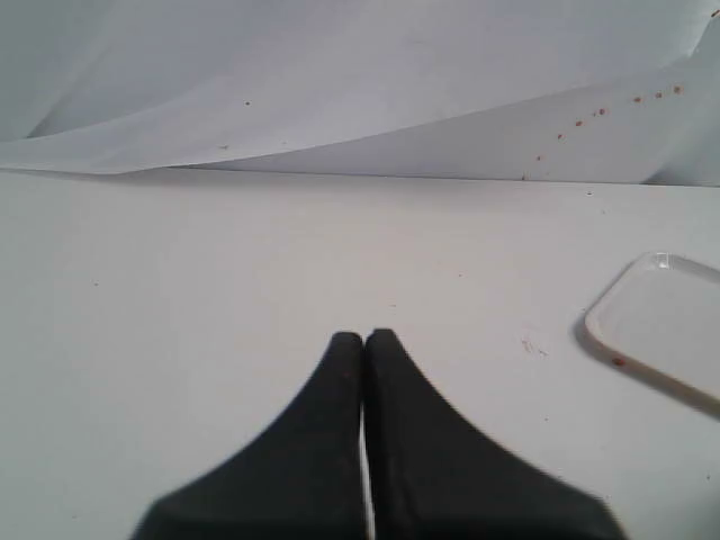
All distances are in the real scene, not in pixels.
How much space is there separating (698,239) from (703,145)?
0.162 meters

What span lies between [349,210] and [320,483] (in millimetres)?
547

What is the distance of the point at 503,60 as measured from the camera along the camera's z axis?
0.551m

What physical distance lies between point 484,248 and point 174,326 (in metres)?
0.299

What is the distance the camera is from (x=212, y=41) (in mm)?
550

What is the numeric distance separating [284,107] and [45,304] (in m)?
0.301

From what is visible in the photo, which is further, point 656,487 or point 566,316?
point 566,316

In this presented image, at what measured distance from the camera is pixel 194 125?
0.610m

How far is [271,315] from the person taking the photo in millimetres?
440

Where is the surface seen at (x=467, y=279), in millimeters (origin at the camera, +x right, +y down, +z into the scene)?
(99, 31, 501)

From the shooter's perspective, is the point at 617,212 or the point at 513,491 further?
the point at 617,212

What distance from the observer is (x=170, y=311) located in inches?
17.34

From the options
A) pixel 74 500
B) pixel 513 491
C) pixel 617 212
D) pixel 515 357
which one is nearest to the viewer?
pixel 513 491

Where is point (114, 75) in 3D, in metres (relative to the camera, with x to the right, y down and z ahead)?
(-0.249, -0.173, 0.571)

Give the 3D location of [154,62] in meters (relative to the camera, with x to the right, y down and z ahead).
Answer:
(-0.205, -0.184, 0.563)

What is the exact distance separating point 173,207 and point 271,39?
20.3cm

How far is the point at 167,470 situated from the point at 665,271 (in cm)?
45.1

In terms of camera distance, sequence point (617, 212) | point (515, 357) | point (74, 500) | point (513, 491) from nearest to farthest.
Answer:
1. point (513, 491)
2. point (74, 500)
3. point (515, 357)
4. point (617, 212)

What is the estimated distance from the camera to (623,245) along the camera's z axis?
56.2 cm

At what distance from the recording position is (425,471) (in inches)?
2.63

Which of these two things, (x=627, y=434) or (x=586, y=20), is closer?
(x=627, y=434)

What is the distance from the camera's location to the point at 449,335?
430mm

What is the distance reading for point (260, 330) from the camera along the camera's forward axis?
0.425 metres
